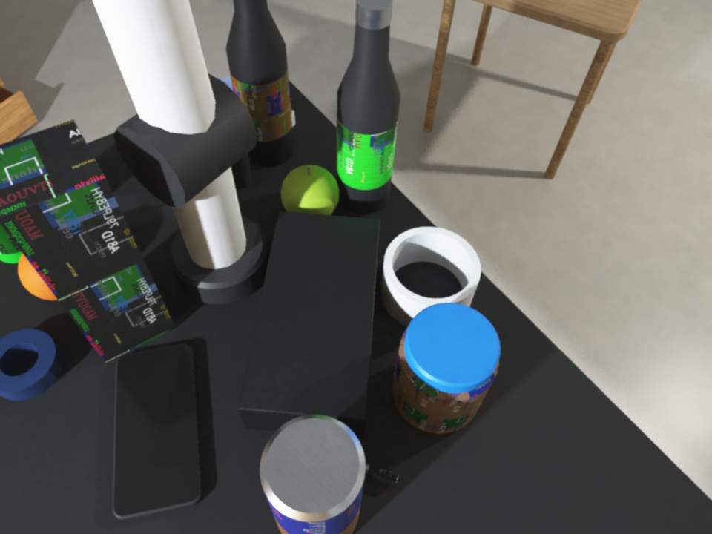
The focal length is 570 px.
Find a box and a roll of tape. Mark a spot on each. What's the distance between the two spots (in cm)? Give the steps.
Box: at (79, 239), depth ≈ 40.0 cm
Roll of tape: at (432, 251), depth ≈ 58.1 cm
Gap across the image ≈ 27.3 cm
Depth gap = 58.1 - 40.0 = 18.1 cm
Straight-line distance = √(gap across the image² + depth gap²) = √(27.3² + 18.1²) = 32.8 cm
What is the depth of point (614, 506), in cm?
46.0
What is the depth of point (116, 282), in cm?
45.2
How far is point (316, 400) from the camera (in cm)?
45.6
